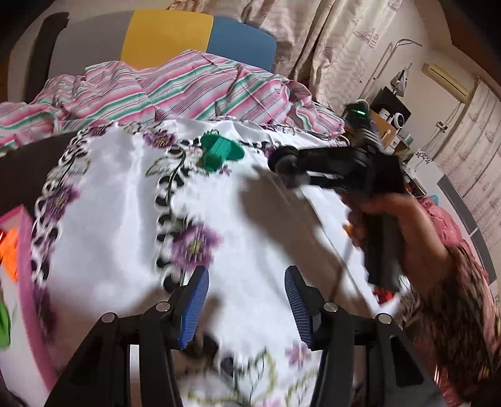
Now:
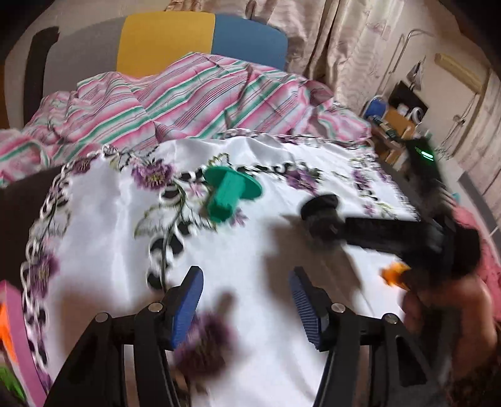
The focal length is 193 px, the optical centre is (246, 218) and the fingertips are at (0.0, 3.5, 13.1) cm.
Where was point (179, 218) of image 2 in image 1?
[181, 166]
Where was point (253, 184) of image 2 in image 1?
[238, 148]
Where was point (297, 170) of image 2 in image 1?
[273, 146]
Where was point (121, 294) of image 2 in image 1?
[132, 210]
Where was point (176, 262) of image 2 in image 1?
[179, 190]
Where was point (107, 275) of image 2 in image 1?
[121, 199]
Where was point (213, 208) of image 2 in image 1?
[207, 159]
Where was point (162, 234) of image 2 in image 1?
[168, 174]
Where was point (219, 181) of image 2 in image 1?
[213, 142]
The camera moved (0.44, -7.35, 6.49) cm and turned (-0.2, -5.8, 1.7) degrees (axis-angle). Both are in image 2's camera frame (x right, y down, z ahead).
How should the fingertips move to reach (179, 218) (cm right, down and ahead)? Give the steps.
In image 1: (181, 166)
Lens distortion: too large to triangulate
Depth ≈ 20.2 cm
Right of the camera ≈ -7.2 cm
Down from the camera ≈ 0.0 cm
Offset = (right, down, depth) - fingertips = (-7.2, 0.0, 20.2) - (0.0, 3.5, 13.1) = (-7.2, -3.5, 7.1) cm
Would the fingertips close on that exact spot? no
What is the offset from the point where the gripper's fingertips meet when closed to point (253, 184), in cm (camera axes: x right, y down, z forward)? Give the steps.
In image 1: (238, 148)
Lens distortion: too large to triangulate
Depth ≈ 22.9 cm
Right of the camera = (x - centre x) · depth / focal length = (253 - 246) · 22.9 / 193 = 0.8 cm
Down from the camera = (y - centre y) · depth / focal length = (184 - 218) · 22.9 / 193 = -4.0 cm
Offset = (right, down, depth) - fingertips = (0.8, -4.0, 22.9) - (0.0, 3.5, 13.1) = (0.8, -7.5, 9.8) cm
Would the fingertips close on that exact spot? no
